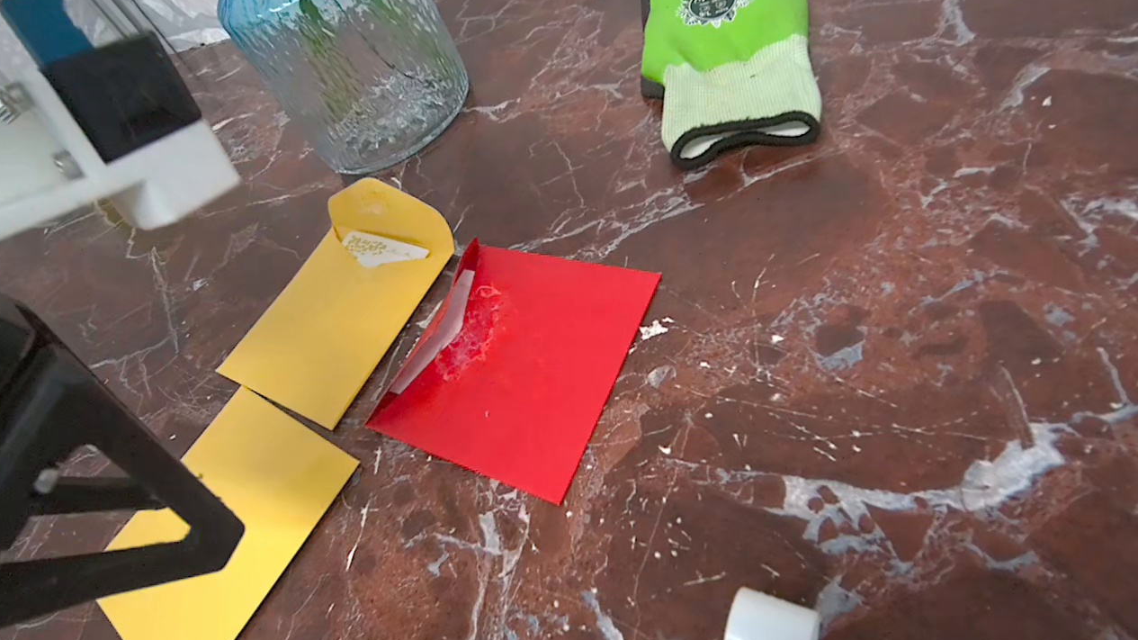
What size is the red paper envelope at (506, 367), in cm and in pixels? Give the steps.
True size ≈ 10.8 cm
Edge pixels: (463, 466), (555, 257)
Size in pixels = √((555 - 463)² + (466 - 257)²) = 228 px
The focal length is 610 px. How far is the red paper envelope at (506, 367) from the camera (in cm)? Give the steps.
Distance from the camera = focal length · true size / size in pixels = 610 · 10.8 / 228 = 28.9 cm
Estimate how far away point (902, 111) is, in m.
0.292
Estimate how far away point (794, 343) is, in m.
0.241
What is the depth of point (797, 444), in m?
0.218
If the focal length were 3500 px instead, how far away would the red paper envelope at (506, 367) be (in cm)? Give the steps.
Distance from the camera = focal length · true size / size in pixels = 3500 · 10.8 / 228 = 165.8 cm
